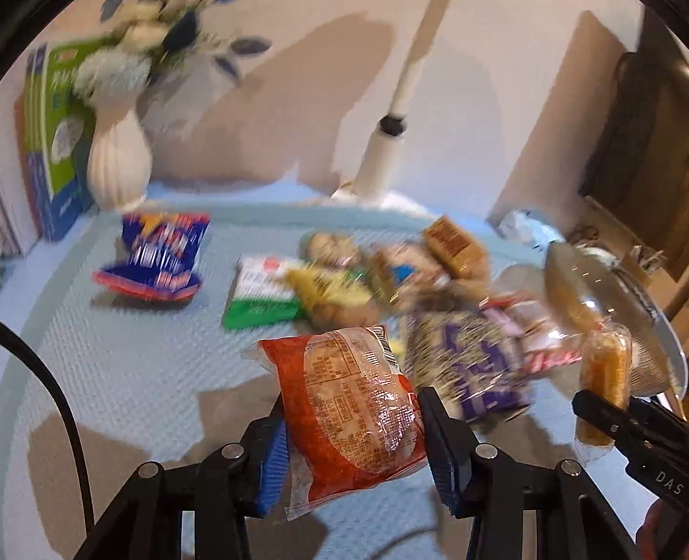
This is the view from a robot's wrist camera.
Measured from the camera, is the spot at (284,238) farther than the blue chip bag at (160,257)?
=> Yes.
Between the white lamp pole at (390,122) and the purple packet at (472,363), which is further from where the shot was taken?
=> The white lamp pole.
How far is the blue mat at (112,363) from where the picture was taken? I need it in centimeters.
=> 15.3 centimeters.
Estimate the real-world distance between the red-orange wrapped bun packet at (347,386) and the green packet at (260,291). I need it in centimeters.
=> 13.3 centimeters.
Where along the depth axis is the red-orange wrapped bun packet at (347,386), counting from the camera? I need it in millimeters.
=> 101 millimeters.
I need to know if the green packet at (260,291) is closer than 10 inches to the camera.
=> Yes.
